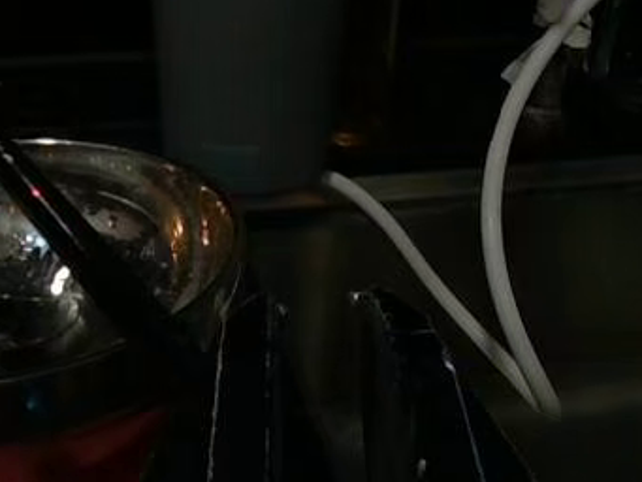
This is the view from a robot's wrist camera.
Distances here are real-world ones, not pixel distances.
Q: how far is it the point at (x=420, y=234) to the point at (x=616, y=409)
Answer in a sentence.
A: Going straight from the point at (x=420, y=234) to the point at (x=616, y=409) covers 9.0 in.
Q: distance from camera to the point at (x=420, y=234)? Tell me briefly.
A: The camera depth at the point at (x=420, y=234) is 20.8 in.
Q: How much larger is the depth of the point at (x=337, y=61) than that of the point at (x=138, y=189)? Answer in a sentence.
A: The front-to-back separation from the point at (x=138, y=189) back to the point at (x=337, y=61) is 6.7 in.
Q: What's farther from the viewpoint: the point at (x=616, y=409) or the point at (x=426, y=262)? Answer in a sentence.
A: Between the point at (x=616, y=409) and the point at (x=426, y=262), the more distant from the lens is the point at (x=616, y=409).
